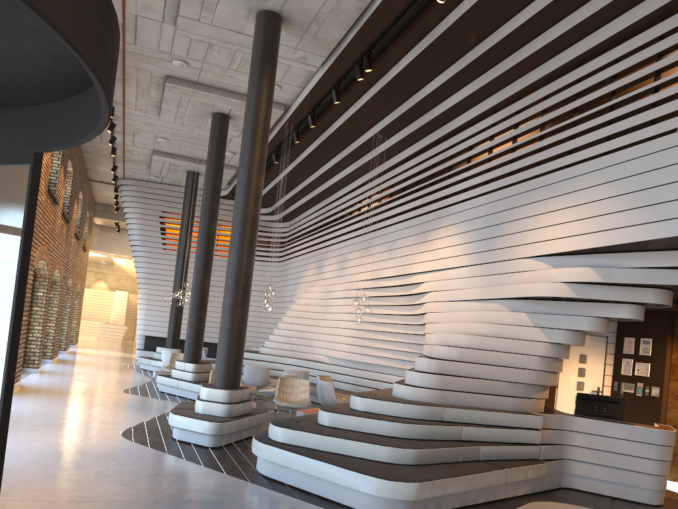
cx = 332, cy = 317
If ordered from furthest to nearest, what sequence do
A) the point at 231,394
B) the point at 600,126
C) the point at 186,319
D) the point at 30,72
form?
the point at 186,319
the point at 231,394
the point at 600,126
the point at 30,72

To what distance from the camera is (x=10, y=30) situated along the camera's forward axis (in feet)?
8.19

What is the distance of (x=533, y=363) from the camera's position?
23.9ft

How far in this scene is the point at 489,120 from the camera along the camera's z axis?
8921 millimetres

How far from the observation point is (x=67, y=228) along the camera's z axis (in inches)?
633

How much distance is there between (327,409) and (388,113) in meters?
6.35

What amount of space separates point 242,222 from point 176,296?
601cm

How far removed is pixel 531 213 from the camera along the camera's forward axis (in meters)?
7.63

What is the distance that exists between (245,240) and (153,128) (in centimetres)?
779

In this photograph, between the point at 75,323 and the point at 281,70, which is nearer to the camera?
the point at 281,70

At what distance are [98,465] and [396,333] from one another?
7813 mm

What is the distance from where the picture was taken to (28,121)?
342 centimetres

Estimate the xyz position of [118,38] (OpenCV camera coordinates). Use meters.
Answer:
(-0.91, -1.19, 2.48)

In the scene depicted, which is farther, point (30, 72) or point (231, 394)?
point (231, 394)

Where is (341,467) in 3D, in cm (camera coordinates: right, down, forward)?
(9, 141, 549)

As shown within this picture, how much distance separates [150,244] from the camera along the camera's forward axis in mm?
20134

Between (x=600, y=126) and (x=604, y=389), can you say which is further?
(x=604, y=389)

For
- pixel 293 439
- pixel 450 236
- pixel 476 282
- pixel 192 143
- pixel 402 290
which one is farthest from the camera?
pixel 192 143

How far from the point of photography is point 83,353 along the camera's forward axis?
68.2ft

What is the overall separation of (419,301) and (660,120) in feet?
17.1

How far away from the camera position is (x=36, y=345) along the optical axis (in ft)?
43.8

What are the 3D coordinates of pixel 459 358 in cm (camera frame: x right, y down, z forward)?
(162, 52, 746)

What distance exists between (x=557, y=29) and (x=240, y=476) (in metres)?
6.33
